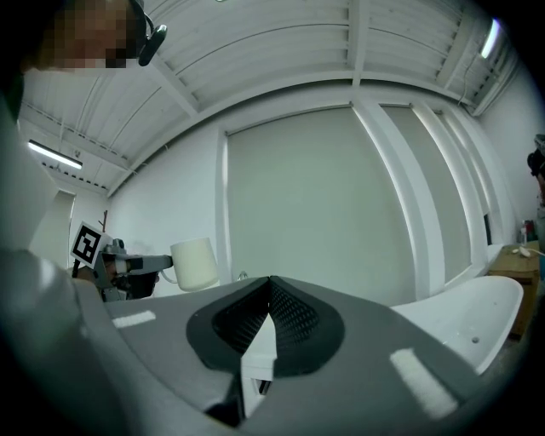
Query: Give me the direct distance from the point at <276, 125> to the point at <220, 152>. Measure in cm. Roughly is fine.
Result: Close to 78 cm.
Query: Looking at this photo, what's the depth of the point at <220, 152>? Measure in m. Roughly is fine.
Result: Approximately 1.46 m.
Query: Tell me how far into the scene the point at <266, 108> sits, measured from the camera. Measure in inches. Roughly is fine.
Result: It's 54 in away.
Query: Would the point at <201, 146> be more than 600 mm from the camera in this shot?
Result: yes
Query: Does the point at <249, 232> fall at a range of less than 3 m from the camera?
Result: yes
